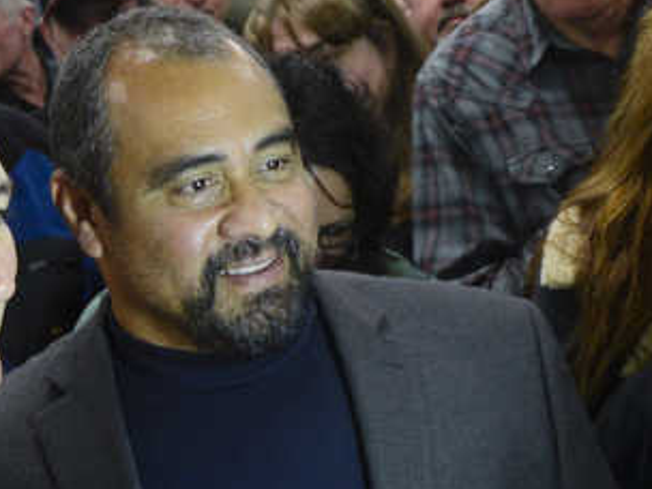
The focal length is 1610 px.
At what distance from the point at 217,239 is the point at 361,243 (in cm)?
91

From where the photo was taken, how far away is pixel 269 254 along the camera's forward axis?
1668mm

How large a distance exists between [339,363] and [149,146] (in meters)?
0.32

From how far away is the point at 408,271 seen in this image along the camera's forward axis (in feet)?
8.51

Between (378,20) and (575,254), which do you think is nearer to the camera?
(575,254)

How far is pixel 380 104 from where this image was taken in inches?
134

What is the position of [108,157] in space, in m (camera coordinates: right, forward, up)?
(-0.22, 1.69, 0.09)

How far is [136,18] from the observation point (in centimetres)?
174

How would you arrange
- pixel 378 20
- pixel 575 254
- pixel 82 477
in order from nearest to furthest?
pixel 82 477 → pixel 575 254 → pixel 378 20

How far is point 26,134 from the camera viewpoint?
358 centimetres

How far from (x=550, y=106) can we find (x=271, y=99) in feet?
4.05

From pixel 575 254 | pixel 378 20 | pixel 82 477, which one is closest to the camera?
pixel 82 477

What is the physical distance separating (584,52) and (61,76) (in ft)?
4.37

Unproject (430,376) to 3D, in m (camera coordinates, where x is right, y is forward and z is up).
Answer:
(0.11, 1.75, -0.14)

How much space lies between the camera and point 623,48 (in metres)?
2.88

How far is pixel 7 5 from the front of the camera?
4.14 metres

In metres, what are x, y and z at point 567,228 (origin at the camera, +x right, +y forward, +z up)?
(0.35, 2.34, 0.02)

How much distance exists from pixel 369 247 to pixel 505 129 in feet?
1.35

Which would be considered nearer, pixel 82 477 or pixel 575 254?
pixel 82 477

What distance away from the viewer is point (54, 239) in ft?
9.68

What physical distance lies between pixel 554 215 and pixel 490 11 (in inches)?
20.4

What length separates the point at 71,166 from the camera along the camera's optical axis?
1741 mm
